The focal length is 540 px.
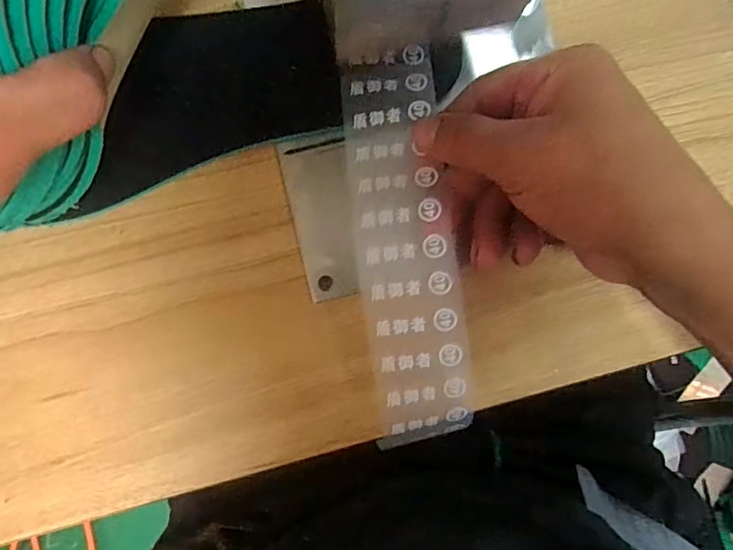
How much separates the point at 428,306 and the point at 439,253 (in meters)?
0.024

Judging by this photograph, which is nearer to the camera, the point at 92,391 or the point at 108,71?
the point at 108,71

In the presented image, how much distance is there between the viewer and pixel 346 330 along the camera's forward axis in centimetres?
25.2

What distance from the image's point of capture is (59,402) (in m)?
0.246

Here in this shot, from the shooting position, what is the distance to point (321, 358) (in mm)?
253

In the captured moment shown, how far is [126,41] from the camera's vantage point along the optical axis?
20.1 cm

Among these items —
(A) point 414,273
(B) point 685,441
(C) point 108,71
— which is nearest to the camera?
(C) point 108,71

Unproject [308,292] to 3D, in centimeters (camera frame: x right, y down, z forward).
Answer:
(-2.8, 0.8, 25.5)

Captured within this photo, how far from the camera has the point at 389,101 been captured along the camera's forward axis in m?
0.252

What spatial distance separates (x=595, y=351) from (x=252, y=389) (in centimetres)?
16.2

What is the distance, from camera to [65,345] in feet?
0.815

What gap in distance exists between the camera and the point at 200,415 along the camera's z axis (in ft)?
0.813

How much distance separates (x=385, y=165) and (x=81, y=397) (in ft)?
0.572

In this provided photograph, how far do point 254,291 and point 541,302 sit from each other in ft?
0.448

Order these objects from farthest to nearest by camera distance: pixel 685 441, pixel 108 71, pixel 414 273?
pixel 685 441, pixel 414 273, pixel 108 71

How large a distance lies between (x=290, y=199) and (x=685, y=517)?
1.280 feet

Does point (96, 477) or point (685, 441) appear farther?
point (685, 441)

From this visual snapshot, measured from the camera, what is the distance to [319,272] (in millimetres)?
255

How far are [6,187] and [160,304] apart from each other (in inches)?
3.45

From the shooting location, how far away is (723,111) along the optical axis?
269 millimetres

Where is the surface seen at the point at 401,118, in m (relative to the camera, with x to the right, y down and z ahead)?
(0.016, -0.072, 0.250)

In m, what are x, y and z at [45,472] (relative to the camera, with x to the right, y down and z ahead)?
(-0.144, 0.089, 0.243)
